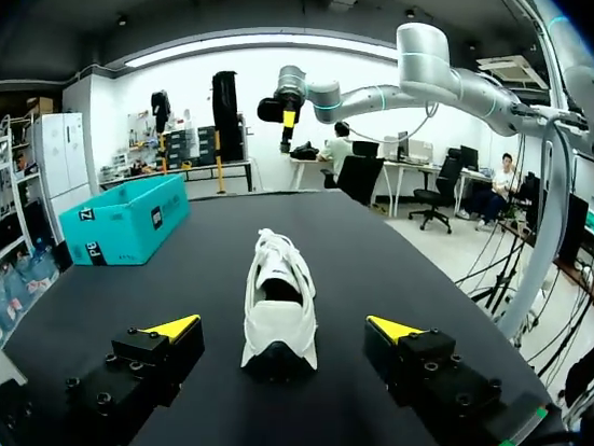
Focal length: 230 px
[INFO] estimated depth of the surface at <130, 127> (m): 2.65
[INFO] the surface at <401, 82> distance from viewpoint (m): 0.39
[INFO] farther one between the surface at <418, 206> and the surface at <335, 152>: surface at <418, 206>
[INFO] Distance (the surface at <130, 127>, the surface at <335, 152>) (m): 3.12
